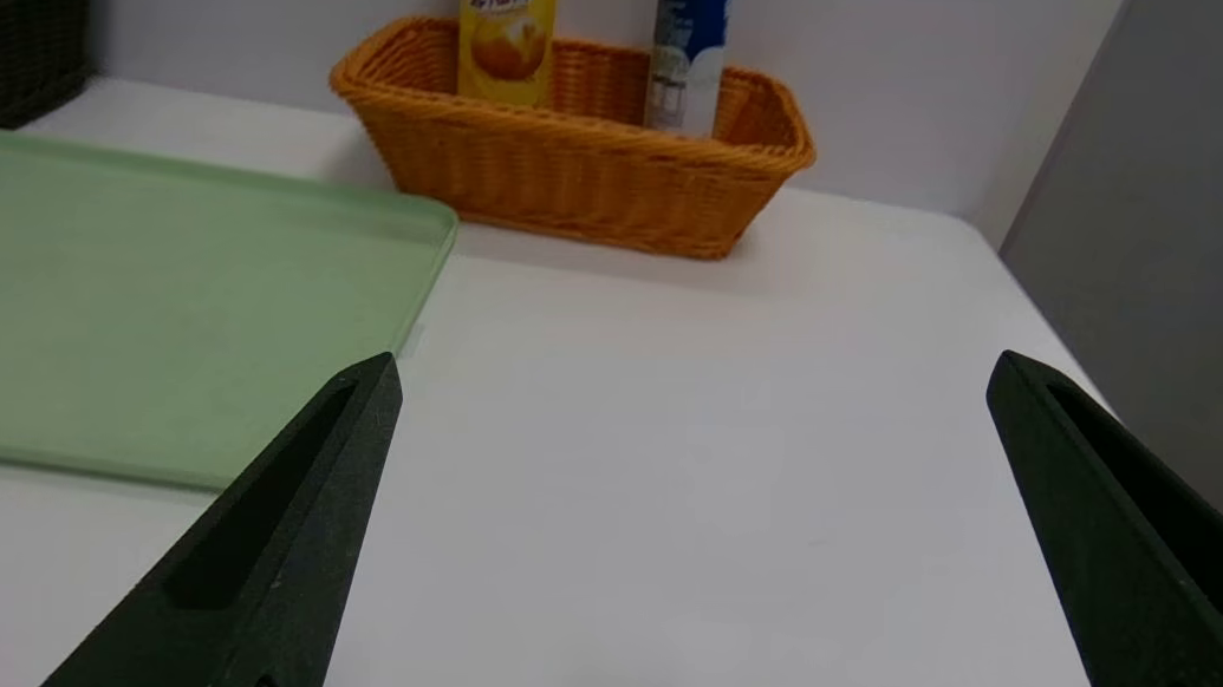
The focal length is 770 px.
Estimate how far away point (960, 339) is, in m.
0.486
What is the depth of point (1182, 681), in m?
0.073
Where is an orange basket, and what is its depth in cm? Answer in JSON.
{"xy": [558, 170], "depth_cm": 46.3}
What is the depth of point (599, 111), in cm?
59.0
